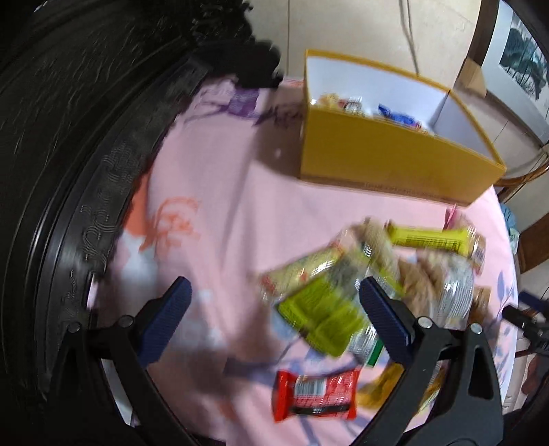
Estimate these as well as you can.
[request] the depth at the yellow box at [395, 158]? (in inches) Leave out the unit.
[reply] 8.4
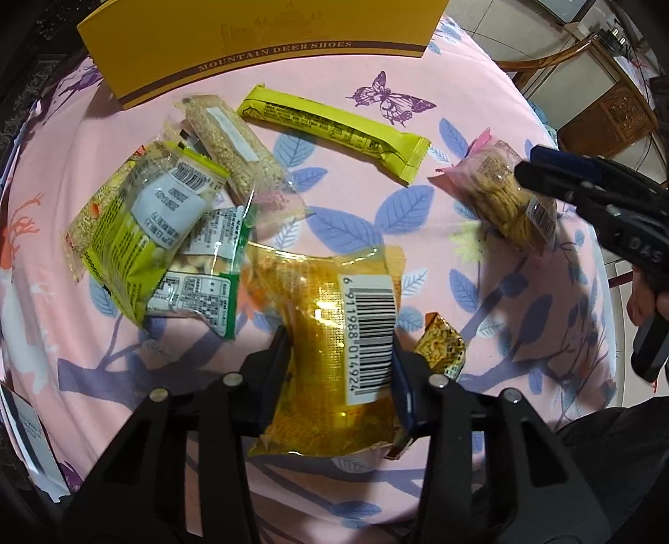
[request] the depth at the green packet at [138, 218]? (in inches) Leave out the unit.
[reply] 3.9
